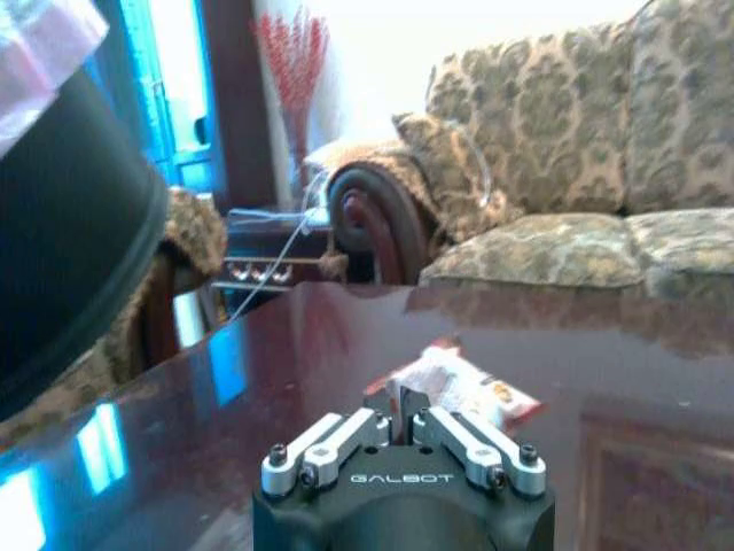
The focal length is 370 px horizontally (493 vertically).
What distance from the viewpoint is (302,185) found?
2.056 meters

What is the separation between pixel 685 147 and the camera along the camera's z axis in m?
1.171

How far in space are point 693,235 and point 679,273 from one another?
17.6 cm

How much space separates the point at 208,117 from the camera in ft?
6.760

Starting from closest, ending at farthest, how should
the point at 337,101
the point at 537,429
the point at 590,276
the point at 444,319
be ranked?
the point at 537,429 < the point at 444,319 < the point at 590,276 < the point at 337,101

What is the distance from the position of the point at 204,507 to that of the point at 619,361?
1.231 ft

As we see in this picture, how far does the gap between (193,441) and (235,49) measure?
2217mm

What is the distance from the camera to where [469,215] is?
1145mm

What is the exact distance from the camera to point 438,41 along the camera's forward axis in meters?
1.797

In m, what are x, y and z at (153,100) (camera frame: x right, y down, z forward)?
(-1.320, -0.829, 2.237)

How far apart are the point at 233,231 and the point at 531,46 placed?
1.293 m

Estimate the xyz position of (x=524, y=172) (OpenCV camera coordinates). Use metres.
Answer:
(0.575, -0.309, 1.388)

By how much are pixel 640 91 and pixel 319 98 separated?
5.108 feet

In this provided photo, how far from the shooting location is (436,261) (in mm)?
1063

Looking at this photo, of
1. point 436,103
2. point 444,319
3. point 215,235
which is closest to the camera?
point 444,319

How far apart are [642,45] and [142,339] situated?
1.647 metres

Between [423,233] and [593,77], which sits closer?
[423,233]

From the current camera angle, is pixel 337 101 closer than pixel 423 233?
No

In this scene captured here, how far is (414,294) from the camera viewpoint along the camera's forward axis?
605 mm

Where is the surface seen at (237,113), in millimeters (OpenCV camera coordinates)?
(-777, -744, 2167)

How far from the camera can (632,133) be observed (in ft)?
4.090

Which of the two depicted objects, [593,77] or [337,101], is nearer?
[593,77]

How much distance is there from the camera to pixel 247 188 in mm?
2242
